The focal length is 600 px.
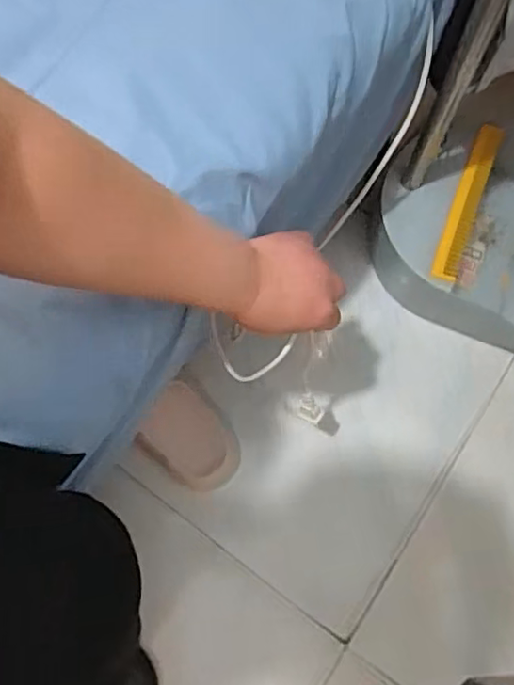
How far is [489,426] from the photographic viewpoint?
2.725 feet

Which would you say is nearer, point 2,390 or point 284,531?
point 2,390

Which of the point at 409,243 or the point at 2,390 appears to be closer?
the point at 2,390

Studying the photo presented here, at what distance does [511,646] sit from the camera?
2.456 feet

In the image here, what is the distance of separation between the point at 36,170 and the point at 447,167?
651mm

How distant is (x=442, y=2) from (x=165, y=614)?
740mm

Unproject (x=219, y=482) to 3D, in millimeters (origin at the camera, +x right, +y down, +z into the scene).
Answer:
(-48, 175, 775)

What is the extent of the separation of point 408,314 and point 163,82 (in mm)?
534

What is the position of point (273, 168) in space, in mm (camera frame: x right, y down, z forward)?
(12, -132, 445)

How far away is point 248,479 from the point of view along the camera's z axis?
800mm

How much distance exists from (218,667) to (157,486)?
22.1cm

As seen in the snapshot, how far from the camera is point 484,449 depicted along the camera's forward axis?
2.693 feet

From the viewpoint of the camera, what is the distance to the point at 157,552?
76.8 centimetres

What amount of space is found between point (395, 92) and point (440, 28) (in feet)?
0.263

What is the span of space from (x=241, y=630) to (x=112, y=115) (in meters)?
0.614

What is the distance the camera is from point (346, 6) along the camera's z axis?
454 mm

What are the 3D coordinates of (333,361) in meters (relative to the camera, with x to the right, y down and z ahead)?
(0.106, 0.024, 0.842)

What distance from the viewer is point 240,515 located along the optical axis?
79.3cm

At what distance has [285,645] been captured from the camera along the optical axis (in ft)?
2.479

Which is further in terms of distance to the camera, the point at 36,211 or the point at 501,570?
the point at 501,570

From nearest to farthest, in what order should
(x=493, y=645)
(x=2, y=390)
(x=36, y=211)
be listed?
1. (x=36, y=211)
2. (x=2, y=390)
3. (x=493, y=645)

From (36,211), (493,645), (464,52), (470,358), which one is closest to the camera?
(36,211)

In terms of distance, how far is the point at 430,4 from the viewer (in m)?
0.513
